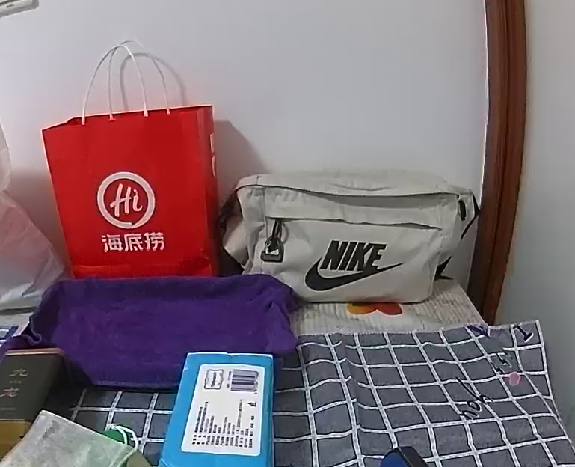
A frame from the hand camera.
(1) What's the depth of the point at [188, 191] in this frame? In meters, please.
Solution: 0.630 m
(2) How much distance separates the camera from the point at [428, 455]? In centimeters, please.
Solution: 40.2 cm
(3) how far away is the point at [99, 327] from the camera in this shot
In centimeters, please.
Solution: 58.6 cm
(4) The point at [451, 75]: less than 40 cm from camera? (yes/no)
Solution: no
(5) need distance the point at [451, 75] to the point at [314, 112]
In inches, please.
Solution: 10.0 in
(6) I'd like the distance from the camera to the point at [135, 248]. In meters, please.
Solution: 0.653 m
